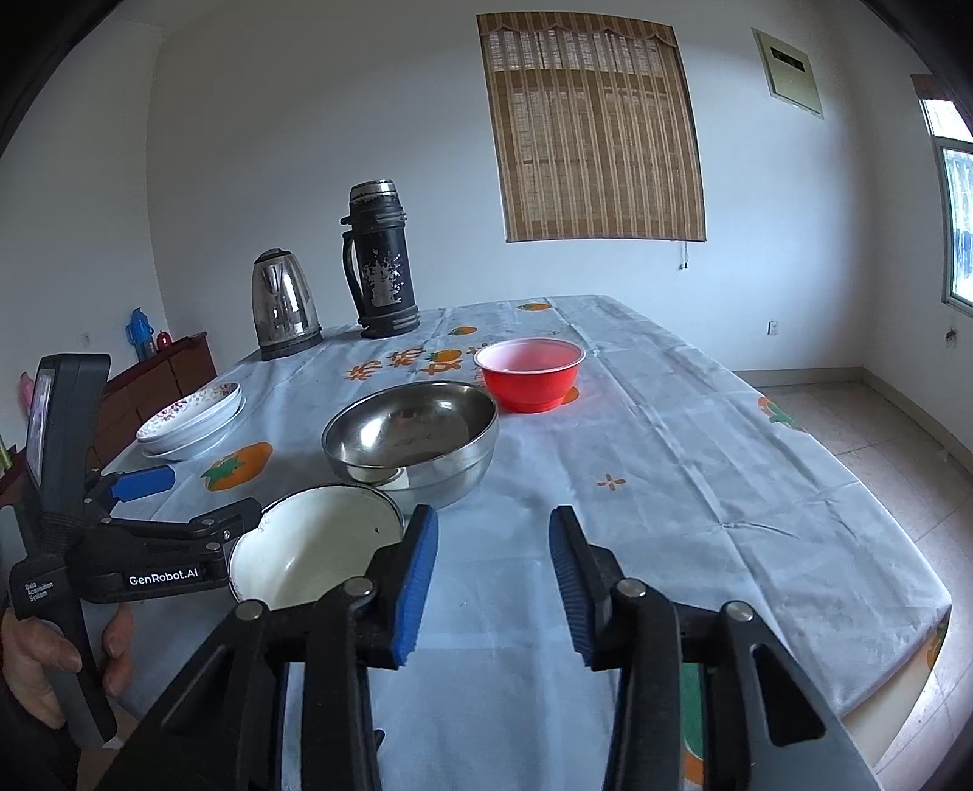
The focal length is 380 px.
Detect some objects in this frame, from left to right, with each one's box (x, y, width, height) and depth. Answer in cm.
1. white plate: [144, 398, 102, 64], 36.6 cm
2. white plate: [229, 484, 174, 126], 21.7 cm
3. stainless steel kettle: [252, 248, 70, 112], 73.8 cm
4. stainless steel bowl: [322, 381, 177, 134], 27.7 cm
5. black thermos: [341, 179, 78, 159], 68.1 cm
6. red plastic bowl: [474, 338, 112, 75], 34.1 cm

